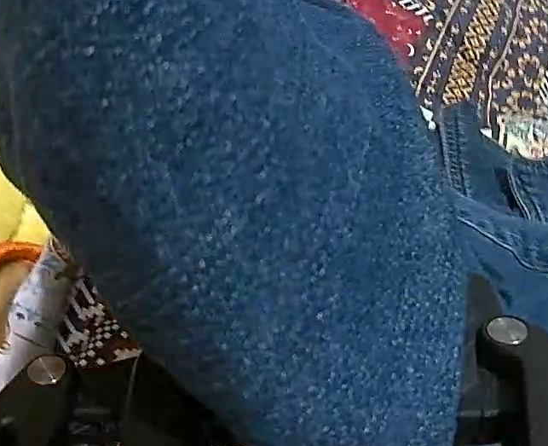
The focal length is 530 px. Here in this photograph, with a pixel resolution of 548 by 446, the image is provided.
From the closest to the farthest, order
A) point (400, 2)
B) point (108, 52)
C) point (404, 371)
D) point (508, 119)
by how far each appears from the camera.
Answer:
1. point (108, 52)
2. point (404, 371)
3. point (508, 119)
4. point (400, 2)

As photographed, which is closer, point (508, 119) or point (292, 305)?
point (292, 305)

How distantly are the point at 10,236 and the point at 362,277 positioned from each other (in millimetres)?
227

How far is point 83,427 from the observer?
0.079m

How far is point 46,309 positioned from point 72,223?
0.213m

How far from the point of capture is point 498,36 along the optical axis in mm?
503

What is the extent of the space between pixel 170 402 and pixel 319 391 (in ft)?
0.082

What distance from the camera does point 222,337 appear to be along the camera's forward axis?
0.060 metres

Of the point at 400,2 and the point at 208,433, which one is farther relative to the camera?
the point at 400,2

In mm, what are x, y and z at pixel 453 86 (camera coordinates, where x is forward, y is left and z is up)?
(463, -170, 126)

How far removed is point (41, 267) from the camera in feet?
0.798

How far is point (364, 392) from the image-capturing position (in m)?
0.067

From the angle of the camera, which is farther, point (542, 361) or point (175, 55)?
point (542, 361)

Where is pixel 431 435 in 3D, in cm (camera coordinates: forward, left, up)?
(7.0, -2.1, -3.2)

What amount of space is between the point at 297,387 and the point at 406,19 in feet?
1.643

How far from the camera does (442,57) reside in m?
0.487

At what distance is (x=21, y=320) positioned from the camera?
0.230 metres

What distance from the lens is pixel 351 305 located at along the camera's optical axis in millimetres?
67

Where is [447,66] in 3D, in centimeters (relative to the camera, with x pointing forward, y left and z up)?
(48.3, -17.1, 15.3)

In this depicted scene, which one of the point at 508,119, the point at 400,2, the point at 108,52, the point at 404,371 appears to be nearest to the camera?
the point at 108,52

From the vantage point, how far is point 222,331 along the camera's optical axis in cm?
5.9

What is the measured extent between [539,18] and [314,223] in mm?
621
